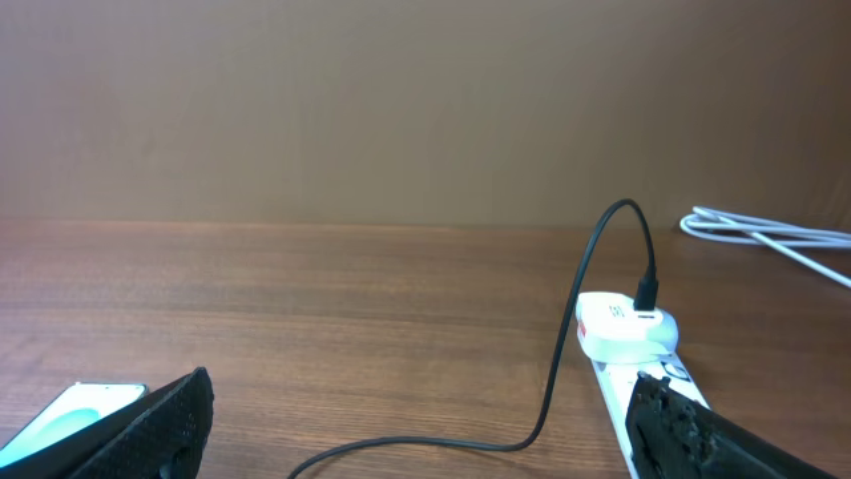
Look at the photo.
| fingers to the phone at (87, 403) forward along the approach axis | 7 in |
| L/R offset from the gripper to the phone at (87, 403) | left: 10 in |
